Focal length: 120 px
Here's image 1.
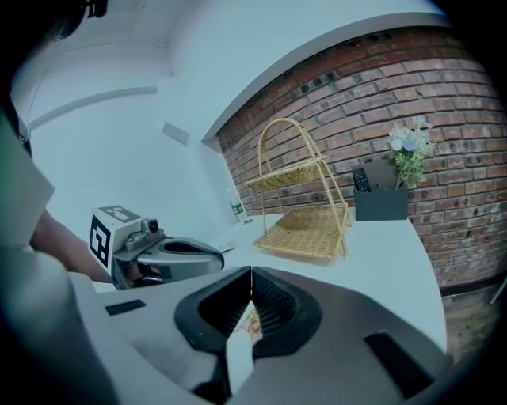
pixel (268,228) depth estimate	53.1 cm.
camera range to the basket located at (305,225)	38.9 cm.
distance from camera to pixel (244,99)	53.5 cm.
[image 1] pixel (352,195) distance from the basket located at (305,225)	31.6 cm.
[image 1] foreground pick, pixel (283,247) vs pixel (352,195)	Pixel (283,247).
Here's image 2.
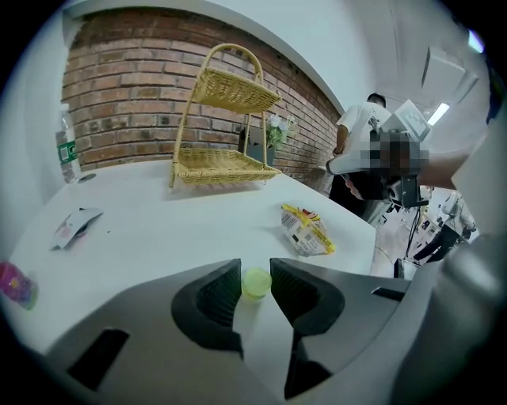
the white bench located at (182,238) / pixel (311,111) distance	123.3 cm.
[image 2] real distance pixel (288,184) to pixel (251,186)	14.8 cm.
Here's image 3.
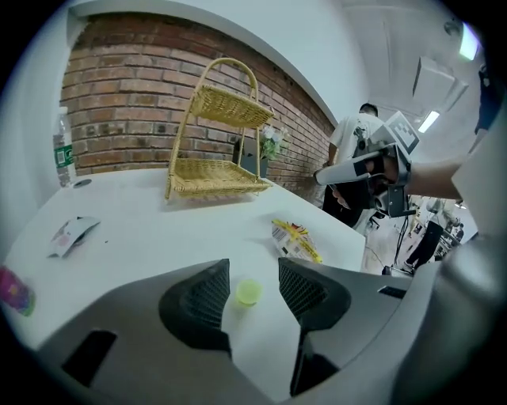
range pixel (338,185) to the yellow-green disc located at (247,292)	20.1 cm.
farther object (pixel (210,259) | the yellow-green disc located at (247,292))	Pixel (210,259).
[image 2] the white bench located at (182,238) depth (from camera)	13.5 cm.
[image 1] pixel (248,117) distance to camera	64.9 cm.
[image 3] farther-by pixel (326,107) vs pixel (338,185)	63.7 cm.
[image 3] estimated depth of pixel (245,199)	31.8 cm.
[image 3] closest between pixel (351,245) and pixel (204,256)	Pixel (204,256).
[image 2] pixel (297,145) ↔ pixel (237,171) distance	93.6 cm.
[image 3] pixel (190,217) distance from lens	20.3 cm.
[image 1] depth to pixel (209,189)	87.0 cm.
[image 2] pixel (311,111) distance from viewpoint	83.2 cm.
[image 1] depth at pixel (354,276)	16.9 cm.
